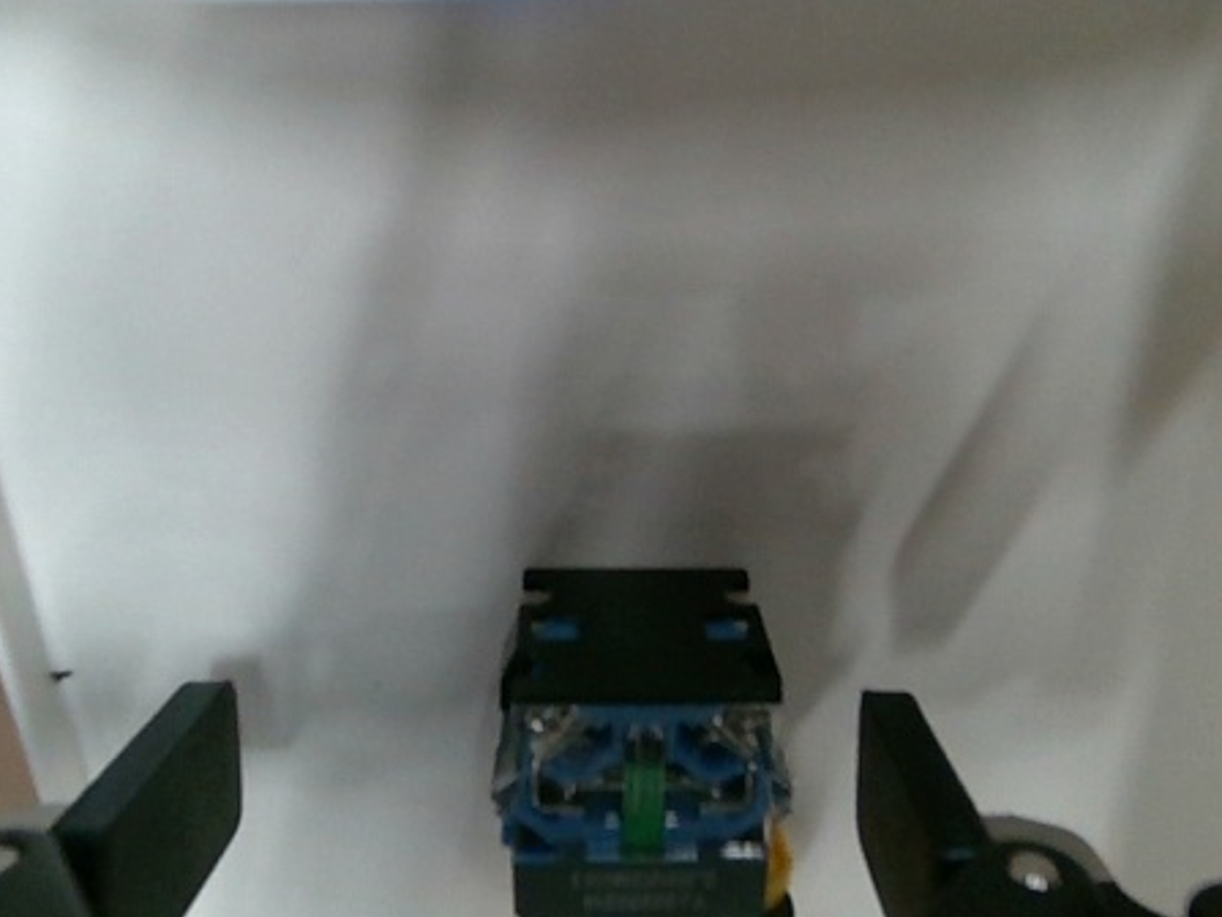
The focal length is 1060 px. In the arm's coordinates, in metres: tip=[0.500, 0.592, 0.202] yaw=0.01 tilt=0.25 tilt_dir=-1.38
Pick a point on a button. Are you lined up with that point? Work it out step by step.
Button: at (645, 787)
Spot straight below the gripper: (556, 710)
Offset right in the picture ≈ 0.011 m
Offset up in the picture ≈ 0.017 m (measured in the arm's xy plane; from this camera angle, the point appears below the landing spot)
Picture right, in the arm's axes = (cos(yaw), sin(yaw)) = (cos(0.01), sin(0.01)) = (1.000, 0.010)
Picture up, in the arm's axes = (-sin(yaw), cos(yaw)) = (-0.010, 1.000)
Move = offset right × picture right + offset up × picture up = 0.011 × (1.000, 0.010) + 0.017 × (-0.010, 1.000) = (0.011, 0.017) m
Goal = tip + move = (0.500, 0.592) + (0.011, 0.017) = (0.511, 0.609) m
Distance to move = √(0.011² + 0.017²) = 0.02025 m
Lined up (within 0.02 m)? 0.02025 ≥ 0.02, so no
